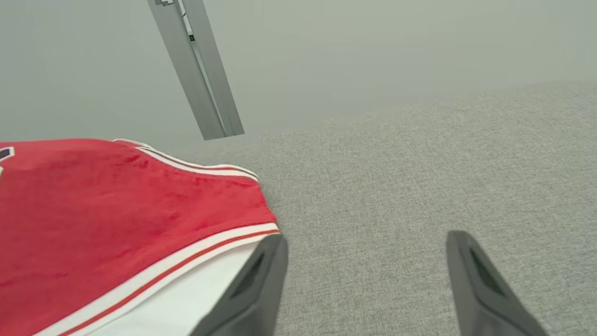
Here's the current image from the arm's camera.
1. Is the jersey seen at (55, 246) less than 60 cm away from where the picture was taken? Yes or no?
yes
2. What's the camera depth reading for the spot at pixel (573, 294)? Reply in plain English.
As far as I can tell, the spot at pixel (573, 294) is 17.9 cm from the camera.
3. Tell me the distance from the viewpoint to the grey metal frame post seen at (178, 31). Reply in plain English.
The camera sees the grey metal frame post seen at (178, 31) at a depth of 67.7 cm.
4. What's the distance from my viewpoint to the spot at pixel (475, 120)? Reply in plain English.
From the lens, the spot at pixel (475, 120) is about 36.4 cm away.
5. what depth is the spot at pixel (48, 137) at
Reply in plain English.
The estimated depth of the spot at pixel (48, 137) from the camera is 76.7 cm.
6. Determine the distance from the spot at pixel (475, 120) to the spot at pixel (431, 242). Reply in plain English.
The distance of the spot at pixel (475, 120) from the spot at pixel (431, 242) is about 18.4 cm.
